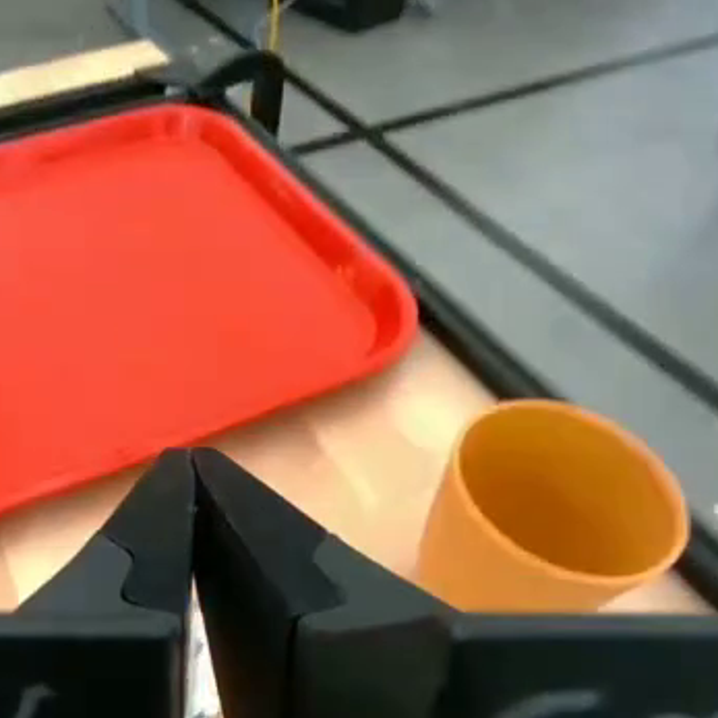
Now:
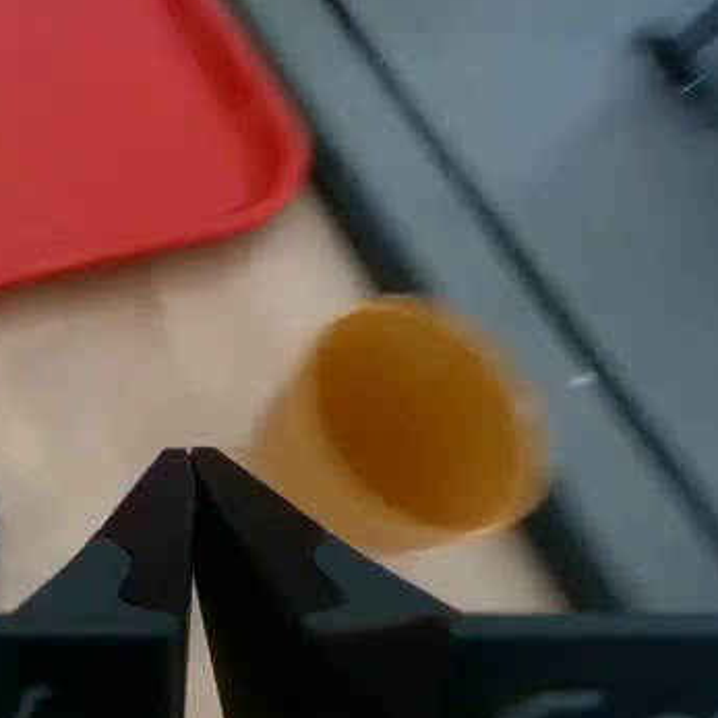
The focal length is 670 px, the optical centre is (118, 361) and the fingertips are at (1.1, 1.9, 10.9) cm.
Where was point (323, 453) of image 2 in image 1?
[486, 534]
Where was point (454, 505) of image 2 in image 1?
[624, 562]
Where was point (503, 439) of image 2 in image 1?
[651, 496]
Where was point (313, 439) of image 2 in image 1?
[472, 523]
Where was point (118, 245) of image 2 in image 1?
[278, 397]
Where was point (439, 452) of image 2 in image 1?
[598, 520]
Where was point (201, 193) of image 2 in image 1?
[331, 347]
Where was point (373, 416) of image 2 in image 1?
[528, 502]
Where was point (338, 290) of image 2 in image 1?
[474, 409]
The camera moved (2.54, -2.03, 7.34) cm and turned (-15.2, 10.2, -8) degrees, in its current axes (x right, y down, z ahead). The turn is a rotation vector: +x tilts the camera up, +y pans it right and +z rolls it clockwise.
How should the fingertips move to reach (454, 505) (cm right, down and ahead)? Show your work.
Same point in image 1: (624, 562)
Lens distortion: small
Corrected for the turn = (624, 562) rotated by (15.2, -10.2, 8) degrees = (423, 418)
Disparity in y = 418 - 505 = -87 px
Pixels from centre = 418 - 361 = 57 px
Depth = (focal length * move down - pixels from centre * move ahead) / disparity = (670 * (-2.03) - 57 * 7.34) / (-87) = (-1360.1 - 418.38) / (-87) = -1778.48 / (-87) = 20.4 cm
Right of the camera ~ 10.3 cm
Down from the camera ~ 4.5 cm
Offset = (right, down, depth) - fingertips = (10.3, 4.5, 20.4) - (1.1, 1.9, 10.9) = (9.2, 2.6, 9.5) cm
If I closed now, would that point be between the fingertips? no
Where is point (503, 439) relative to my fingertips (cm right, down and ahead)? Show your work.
Same point in image 1: (651, 496)
Lens distortion: small
Corrected for the turn = (651, 496) rotated by (15.2, -10.2, 8) degrees = (459, 367)
Disparity in y = 367 - 439 = -72 px
Pixels from centre = 367 - 361 = 6 px
Depth = (focal length * move down - pixels from centre * move ahead) / disparity = (670 * (-2.03) - 6 * 7.34) / (-72) = (-1360.1 - 44.04) / (-72) = -1404.14 / (-72) = 19.5 cm
Right of the camera ~ 11.4 cm
Down from the camera ~ 2.3 cm
Offset = (right, down, depth) - fingertips = (11.4, 2.3, 19.5) - (1.1, 1.9, 10.9) = (10.3, 0.4, 8.6) cm
If I closed now, would that point be between the fingertips? no
